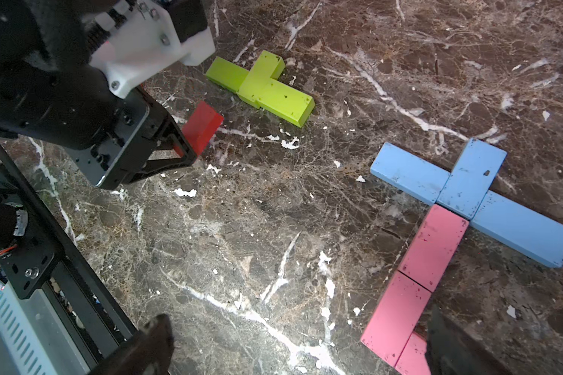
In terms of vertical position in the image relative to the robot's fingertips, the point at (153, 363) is further down.
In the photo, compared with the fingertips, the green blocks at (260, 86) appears higher.
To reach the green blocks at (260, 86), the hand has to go left.
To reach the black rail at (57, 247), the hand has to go left.
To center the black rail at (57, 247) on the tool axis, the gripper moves 12.2 inches left and 5.0 inches down.
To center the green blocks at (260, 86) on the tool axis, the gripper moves 1.8 inches left and 2.0 inches up.
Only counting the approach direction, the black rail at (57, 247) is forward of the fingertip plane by 7.5 inches.
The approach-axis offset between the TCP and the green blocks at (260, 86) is 9.6 inches.
